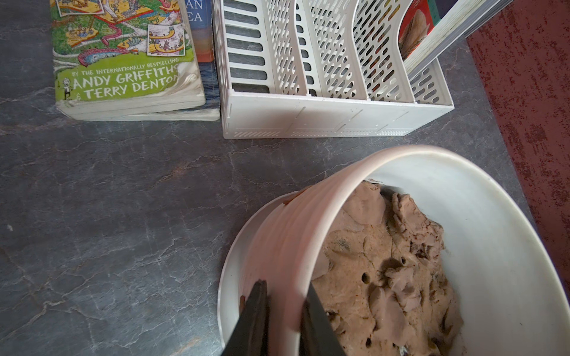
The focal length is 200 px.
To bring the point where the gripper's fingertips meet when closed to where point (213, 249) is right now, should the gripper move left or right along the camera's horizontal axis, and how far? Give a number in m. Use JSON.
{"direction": "left", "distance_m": 0.079}

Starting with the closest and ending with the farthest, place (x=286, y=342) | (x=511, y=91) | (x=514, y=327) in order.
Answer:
(x=286, y=342), (x=514, y=327), (x=511, y=91)

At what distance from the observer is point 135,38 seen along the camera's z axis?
0.213 metres

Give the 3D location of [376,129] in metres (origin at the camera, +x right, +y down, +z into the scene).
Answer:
(0.150, -0.071, 0.321)

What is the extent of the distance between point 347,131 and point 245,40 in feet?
0.668

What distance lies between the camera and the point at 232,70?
0.947 feet

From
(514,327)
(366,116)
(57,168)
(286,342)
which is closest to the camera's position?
(286,342)

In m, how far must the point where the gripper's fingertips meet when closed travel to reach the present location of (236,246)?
0.140

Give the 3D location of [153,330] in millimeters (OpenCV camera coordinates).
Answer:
(-126, 140, 193)

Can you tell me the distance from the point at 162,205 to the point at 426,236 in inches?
10.42

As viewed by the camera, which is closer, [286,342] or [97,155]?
[286,342]

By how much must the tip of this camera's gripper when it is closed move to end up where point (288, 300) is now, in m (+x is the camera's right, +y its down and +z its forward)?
(0.002, -0.011, -0.026)

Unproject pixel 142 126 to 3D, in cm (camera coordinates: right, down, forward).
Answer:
(-16.4, -5.6, 23.4)

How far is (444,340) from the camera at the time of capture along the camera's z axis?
17.6cm

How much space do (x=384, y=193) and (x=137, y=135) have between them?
0.272 meters

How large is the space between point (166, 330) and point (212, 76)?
0.890 ft

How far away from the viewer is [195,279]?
0.215 metres

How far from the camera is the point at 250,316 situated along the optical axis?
63mm

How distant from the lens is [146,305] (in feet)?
0.644

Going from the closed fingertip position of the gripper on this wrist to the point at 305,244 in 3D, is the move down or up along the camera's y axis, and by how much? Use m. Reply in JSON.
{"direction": "up", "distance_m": 0.026}

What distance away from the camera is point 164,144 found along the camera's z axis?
0.237m

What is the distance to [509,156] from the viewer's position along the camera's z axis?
52.7 cm

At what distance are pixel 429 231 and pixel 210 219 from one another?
0.731 ft

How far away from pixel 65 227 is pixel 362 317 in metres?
0.276

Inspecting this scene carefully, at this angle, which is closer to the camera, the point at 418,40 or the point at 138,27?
the point at 138,27

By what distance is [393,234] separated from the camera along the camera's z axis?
178 millimetres

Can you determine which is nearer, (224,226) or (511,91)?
(224,226)
